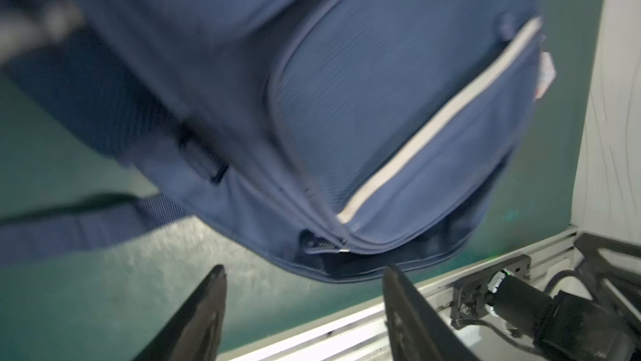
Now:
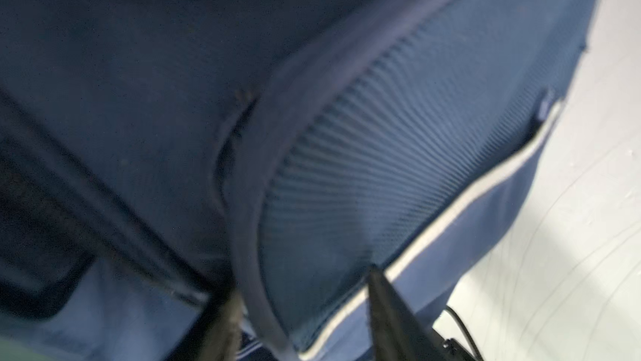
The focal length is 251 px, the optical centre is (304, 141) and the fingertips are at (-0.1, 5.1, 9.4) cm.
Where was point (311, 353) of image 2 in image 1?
[345, 216]
